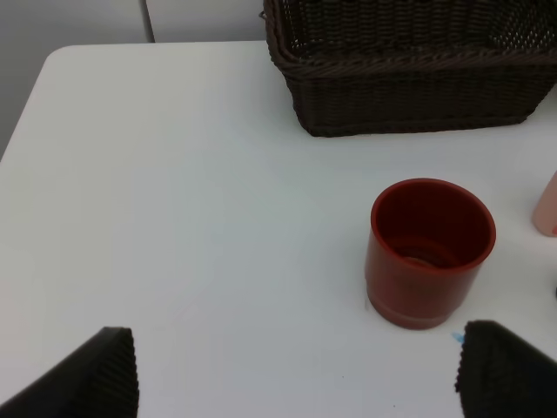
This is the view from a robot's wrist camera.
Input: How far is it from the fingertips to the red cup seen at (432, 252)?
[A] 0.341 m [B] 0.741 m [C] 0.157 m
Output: A
